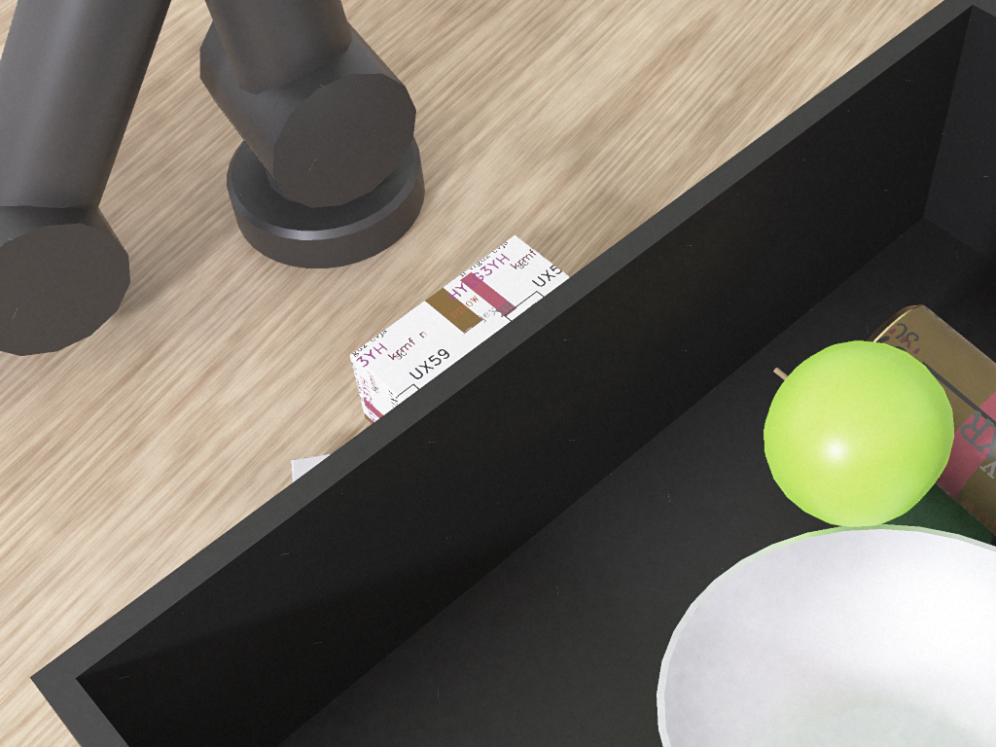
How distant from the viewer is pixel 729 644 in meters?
0.63

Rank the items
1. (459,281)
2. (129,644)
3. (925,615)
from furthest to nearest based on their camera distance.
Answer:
(459,281), (925,615), (129,644)

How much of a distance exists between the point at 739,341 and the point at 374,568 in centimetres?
26.7

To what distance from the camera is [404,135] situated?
0.89 meters

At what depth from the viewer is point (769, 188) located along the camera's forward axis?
75.4 cm

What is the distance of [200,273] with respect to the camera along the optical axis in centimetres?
94.3

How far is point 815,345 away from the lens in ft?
2.85

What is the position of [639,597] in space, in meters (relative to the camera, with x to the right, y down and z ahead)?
(0.075, 0.119, 0.776)

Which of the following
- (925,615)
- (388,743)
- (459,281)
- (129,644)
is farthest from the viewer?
(459,281)

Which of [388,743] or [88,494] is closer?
[388,743]

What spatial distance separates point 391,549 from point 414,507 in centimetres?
2.5

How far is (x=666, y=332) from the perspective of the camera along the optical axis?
77.0 centimetres

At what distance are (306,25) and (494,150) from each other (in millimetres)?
209

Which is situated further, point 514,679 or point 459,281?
point 459,281

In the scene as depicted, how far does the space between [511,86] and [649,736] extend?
1.616ft

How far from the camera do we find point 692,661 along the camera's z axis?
2.012 feet

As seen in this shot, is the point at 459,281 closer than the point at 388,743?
No

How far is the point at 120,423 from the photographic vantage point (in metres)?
0.87

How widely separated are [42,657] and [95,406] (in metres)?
0.17

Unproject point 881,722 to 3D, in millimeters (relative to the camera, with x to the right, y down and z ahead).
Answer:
(165, 150, 628)

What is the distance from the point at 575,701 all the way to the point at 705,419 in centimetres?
19.0

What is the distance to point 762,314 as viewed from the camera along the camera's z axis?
841mm

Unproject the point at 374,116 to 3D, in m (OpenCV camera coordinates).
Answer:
(-0.073, -0.153, 0.869)
